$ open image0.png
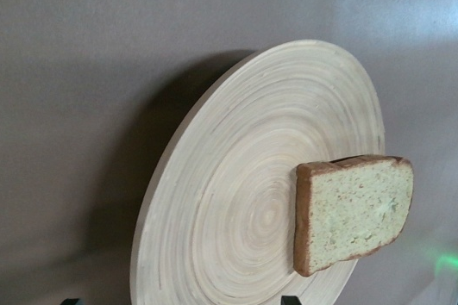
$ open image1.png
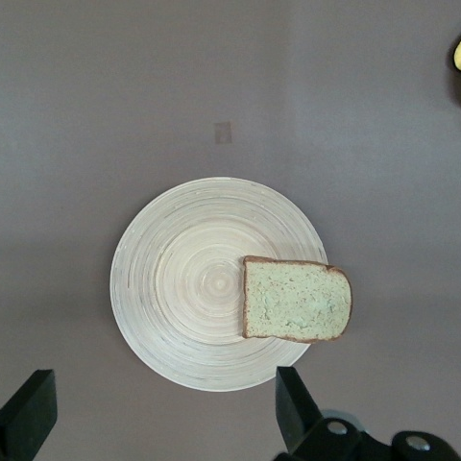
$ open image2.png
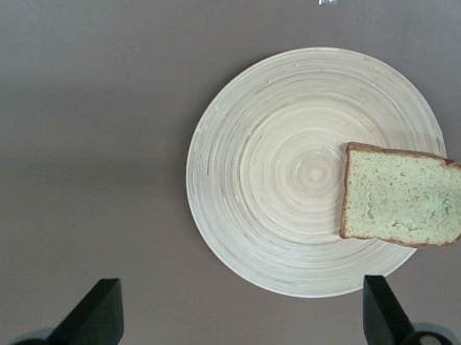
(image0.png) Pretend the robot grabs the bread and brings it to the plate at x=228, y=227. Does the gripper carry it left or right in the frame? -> left
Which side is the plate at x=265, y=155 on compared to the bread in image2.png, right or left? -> left
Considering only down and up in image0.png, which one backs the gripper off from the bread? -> down
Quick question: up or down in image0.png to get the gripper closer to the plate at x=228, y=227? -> up
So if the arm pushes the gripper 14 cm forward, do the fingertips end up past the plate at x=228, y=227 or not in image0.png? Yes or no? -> Yes
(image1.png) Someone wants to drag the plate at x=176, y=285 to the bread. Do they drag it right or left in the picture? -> right
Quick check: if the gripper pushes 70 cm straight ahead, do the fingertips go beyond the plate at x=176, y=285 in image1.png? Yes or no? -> Yes
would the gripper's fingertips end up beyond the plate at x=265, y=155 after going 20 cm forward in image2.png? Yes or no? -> No
